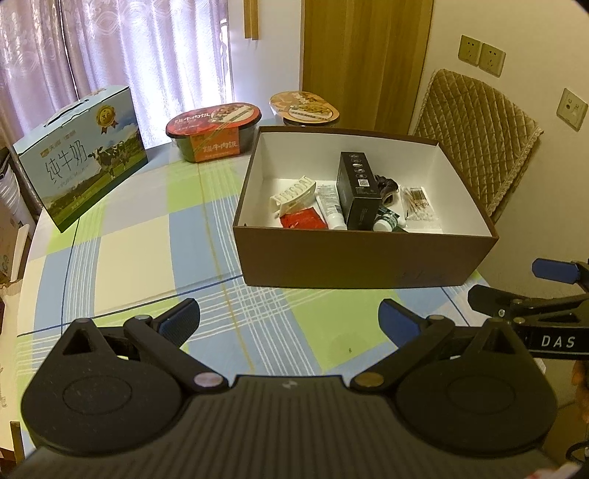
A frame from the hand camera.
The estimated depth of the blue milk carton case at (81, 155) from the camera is 16.0 in.
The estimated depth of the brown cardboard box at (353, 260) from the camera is 12.6 in.
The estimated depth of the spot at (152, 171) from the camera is 21.9 in.
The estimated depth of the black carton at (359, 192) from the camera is 15.2 in.
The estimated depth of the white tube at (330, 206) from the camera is 17.5 in.
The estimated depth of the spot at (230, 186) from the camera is 20.4 in.
